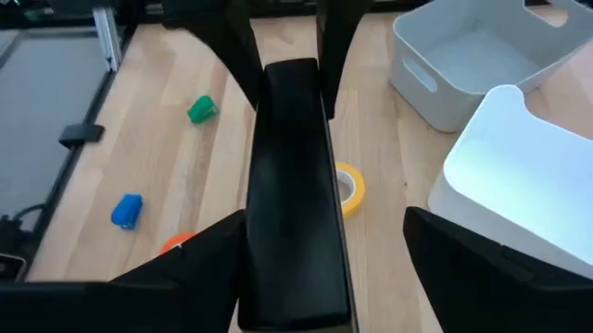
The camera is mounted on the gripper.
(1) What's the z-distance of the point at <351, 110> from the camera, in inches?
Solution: 15.6 in.
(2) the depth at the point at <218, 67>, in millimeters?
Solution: 456 mm or so.
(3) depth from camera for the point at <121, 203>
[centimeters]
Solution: The depth is 34.0 cm.
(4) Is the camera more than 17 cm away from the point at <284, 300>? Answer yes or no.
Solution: No
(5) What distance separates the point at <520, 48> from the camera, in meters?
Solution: Somewhere near 0.401 m.
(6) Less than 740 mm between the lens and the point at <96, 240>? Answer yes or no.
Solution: Yes
